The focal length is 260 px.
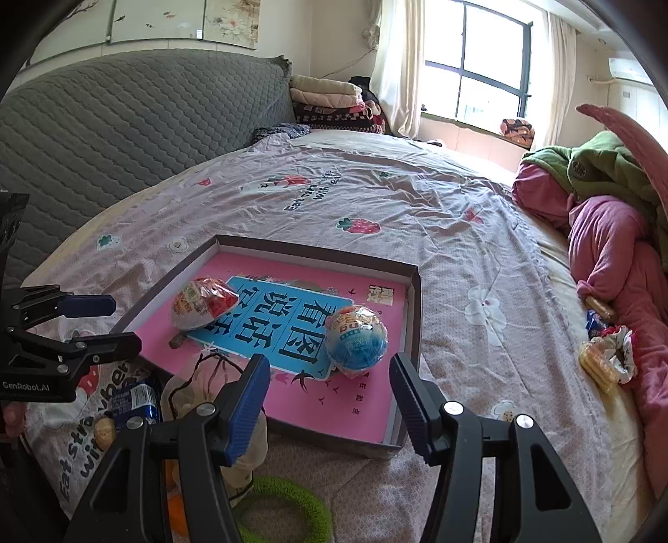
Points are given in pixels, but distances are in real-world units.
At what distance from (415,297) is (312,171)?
1.745 feet

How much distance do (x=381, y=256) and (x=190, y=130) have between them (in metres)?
0.967

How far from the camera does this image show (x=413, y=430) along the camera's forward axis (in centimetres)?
7.5

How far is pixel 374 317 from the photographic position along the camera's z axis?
0.210 m

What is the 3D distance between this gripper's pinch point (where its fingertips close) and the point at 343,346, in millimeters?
68

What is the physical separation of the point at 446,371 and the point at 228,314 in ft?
0.790

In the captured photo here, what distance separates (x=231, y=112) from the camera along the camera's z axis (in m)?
0.957

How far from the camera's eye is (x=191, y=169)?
752 millimetres

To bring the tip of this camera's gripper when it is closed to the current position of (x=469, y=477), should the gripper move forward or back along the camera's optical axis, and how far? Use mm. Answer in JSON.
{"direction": "back", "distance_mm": 85}

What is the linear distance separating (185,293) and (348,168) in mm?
620

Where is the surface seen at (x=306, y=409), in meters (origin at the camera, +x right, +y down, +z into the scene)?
(-0.020, 0.095, 0.193)

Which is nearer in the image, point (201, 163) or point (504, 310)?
point (504, 310)

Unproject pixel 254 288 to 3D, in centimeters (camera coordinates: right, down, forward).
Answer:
(-9.7, -0.5, 31.2)

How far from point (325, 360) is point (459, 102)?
3.586m

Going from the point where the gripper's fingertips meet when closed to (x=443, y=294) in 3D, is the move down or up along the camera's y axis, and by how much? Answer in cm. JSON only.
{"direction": "up", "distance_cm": 3.4}

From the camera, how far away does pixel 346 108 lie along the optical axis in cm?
149.1

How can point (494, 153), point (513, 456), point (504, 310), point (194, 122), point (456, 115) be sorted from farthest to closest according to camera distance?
point (456, 115)
point (494, 153)
point (194, 122)
point (504, 310)
point (513, 456)

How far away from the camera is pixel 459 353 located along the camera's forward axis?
0.244 m

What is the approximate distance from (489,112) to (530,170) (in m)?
2.785

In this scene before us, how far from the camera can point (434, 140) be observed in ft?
7.317

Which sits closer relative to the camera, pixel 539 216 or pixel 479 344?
pixel 479 344

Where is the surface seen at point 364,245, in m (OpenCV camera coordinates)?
(0.052, -0.075, 0.404)

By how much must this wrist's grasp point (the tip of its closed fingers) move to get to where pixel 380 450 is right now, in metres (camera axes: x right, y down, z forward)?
(0.032, 0.070, 0.018)

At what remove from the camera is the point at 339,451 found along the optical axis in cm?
16.6

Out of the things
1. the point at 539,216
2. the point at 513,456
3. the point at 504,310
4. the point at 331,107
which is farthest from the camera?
the point at 331,107

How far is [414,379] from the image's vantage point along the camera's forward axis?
90 millimetres

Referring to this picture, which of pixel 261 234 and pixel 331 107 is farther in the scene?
pixel 331 107
